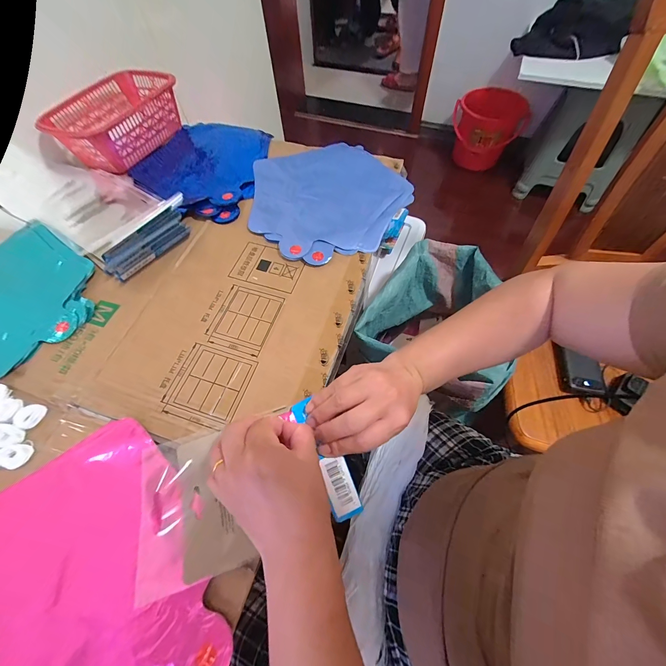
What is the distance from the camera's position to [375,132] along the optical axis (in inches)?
75.90

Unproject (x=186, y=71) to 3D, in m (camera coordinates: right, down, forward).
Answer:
(-0.462, -0.826, 0.963)

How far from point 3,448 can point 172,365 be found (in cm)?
17.0

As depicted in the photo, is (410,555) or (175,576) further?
(410,555)

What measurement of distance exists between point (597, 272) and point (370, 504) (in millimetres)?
412

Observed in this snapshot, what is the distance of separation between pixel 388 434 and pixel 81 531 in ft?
0.920

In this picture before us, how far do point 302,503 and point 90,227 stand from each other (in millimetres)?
480

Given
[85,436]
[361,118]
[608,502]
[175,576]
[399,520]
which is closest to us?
[608,502]

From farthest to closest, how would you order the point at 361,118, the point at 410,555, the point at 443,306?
the point at 361,118
the point at 443,306
the point at 410,555

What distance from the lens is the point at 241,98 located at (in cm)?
105.2

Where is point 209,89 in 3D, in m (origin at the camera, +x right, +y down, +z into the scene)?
(-0.411, -0.808, 1.013)

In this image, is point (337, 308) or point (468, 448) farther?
point (468, 448)

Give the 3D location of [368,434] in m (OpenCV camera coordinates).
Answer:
(0.031, 0.090, 0.270)

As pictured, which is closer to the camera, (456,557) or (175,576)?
(175,576)

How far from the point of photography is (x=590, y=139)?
2.056 ft

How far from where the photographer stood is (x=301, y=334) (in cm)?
36.0

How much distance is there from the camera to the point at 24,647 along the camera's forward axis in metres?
0.232

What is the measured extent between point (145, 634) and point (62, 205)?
57.2cm

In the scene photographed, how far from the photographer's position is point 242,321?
14.58 inches

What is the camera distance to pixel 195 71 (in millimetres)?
963

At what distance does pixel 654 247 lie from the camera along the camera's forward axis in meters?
0.702

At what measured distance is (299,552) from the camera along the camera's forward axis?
20.7 cm

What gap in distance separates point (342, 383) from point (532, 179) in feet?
6.092
